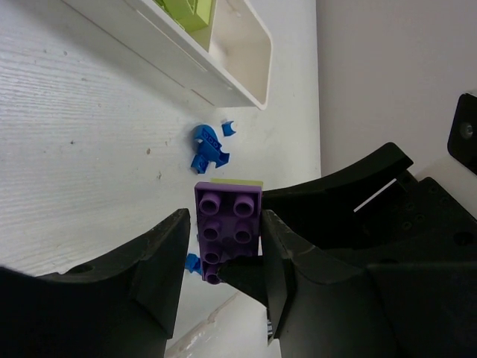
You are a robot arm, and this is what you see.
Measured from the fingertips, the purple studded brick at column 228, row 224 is 0.005 m away.
